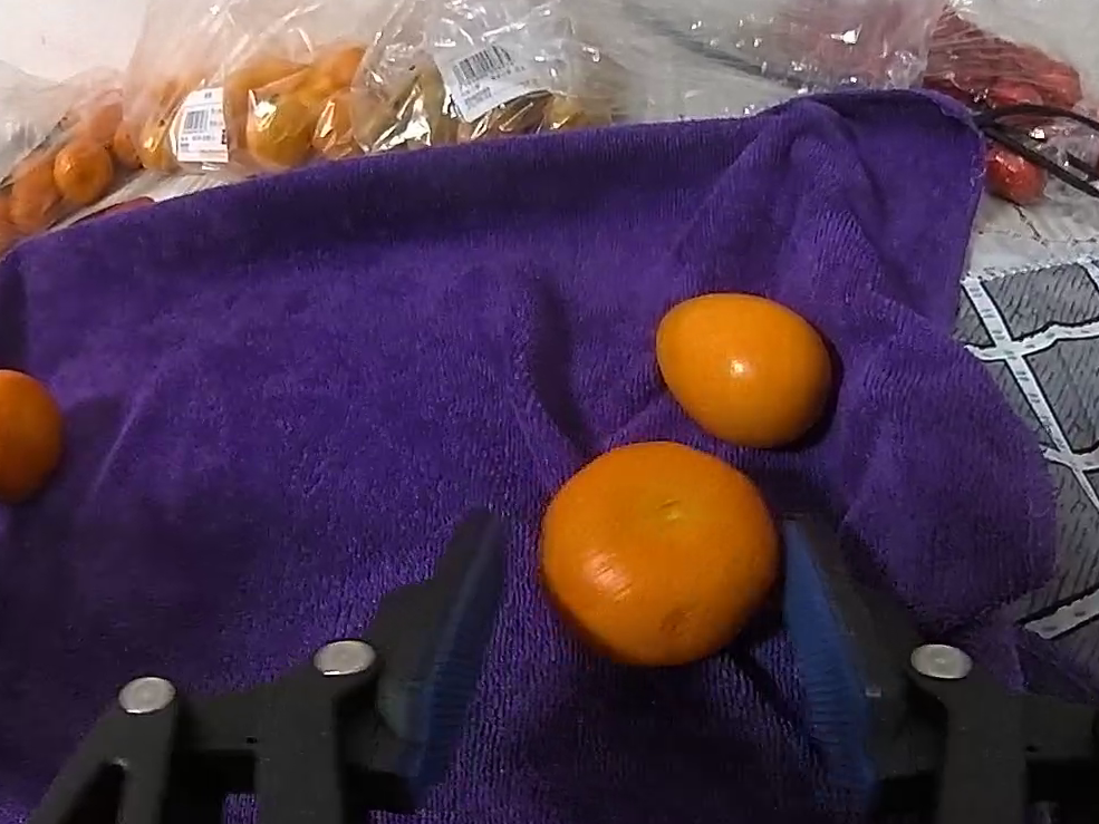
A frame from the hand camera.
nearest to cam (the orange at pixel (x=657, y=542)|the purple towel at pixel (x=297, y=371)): orange
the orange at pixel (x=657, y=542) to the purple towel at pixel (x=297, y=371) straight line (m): 0.133
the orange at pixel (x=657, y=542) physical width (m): 0.037
